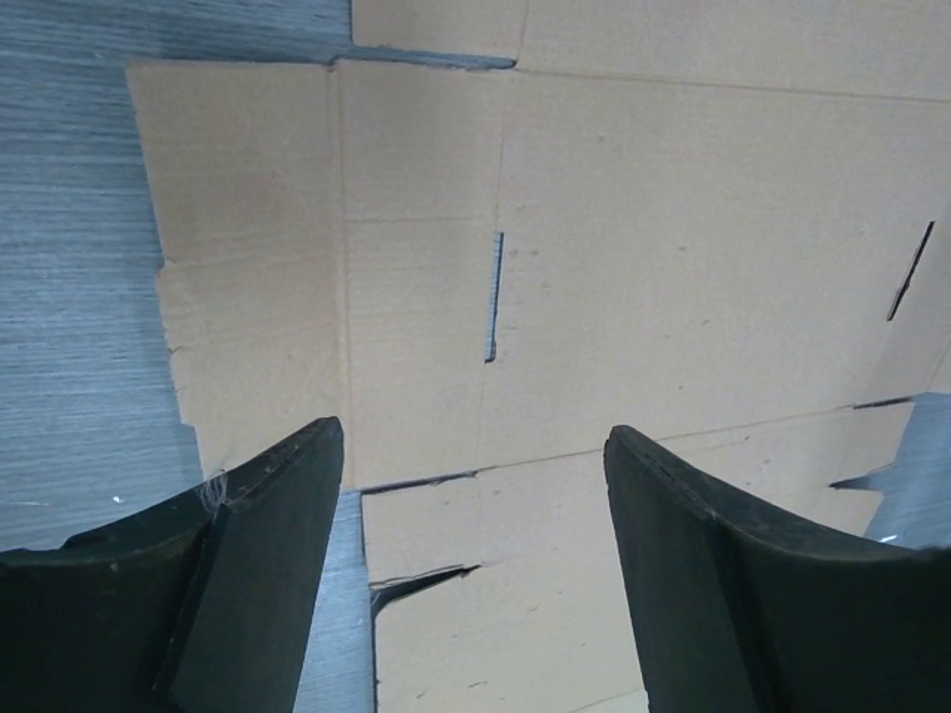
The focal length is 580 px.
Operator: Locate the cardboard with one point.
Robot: <595, 223>
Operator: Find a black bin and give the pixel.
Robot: not in this picture
